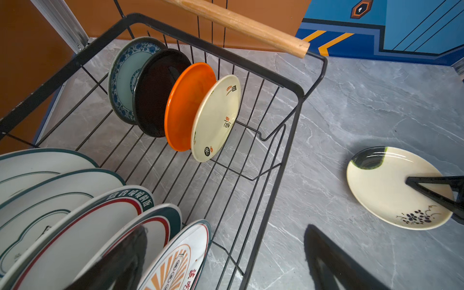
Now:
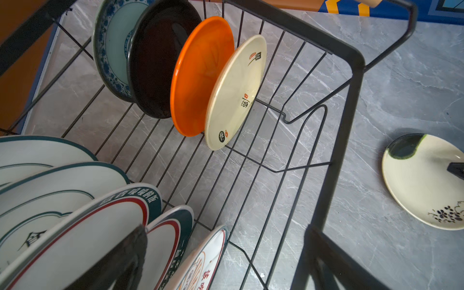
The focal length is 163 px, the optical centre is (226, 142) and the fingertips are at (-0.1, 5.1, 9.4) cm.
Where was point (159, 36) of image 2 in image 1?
[158, 74]
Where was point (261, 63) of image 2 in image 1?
[237, 93]
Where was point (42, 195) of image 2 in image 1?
[50, 197]
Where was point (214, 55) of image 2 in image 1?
[200, 88]
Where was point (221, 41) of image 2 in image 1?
[205, 78]
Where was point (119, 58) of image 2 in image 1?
[126, 91]
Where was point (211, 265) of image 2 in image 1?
[197, 263]
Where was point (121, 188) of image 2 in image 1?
[117, 189]
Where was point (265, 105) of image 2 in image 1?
[244, 125]
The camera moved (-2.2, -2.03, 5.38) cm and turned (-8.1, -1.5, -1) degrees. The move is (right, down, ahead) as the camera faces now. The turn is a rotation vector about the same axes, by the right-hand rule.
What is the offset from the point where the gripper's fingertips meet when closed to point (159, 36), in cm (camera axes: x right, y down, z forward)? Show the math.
In image 1: (158, 74)
Lens distortion: small
With the camera's turn undone = (158, 74) rotated by (8.1, 1.5, 1) degrees = (160, 45)
Disparity in y = 45 - 36 = 9 px, too small to triangulate
Depth ≈ 20.0 cm
Right of the camera ≈ -8.2 cm
Down from the camera ≈ -12.2 cm
Offset = (right, down, depth) - fingertips = (-8.2, -12.2, 20.0) - (-0.1, 5.1, 9.4) = (-8.1, -17.3, 10.6) cm
Between the fingers? no
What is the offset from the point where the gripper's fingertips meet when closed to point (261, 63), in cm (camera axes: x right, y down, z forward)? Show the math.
In image 1: (237, 93)
Lens distortion: small
With the camera's turn undone = (237, 93) rotated by (8.1, 1.5, 1) degrees = (243, 67)
Disparity in x = 243 - 261 = -18 px
Pixels from centre = 243 - 226 = 17 px
Depth = (focal length × move right - pixels from centre × move ahead) / disparity = (163 × (-2.2) - 17 × 5.38) / (-18) = (-358.6 - 91.46) / (-18) = -450.06 / (-18) = 25.0 cm
Right of the camera ≈ 5.5 cm
Down from the camera ≈ -11.4 cm
Offset = (right, down, depth) - fingertips = (5.5, -11.4, 25.0) - (-0.1, 5.1, 9.4) = (5.6, -16.5, 15.6) cm
Between the fingers? no
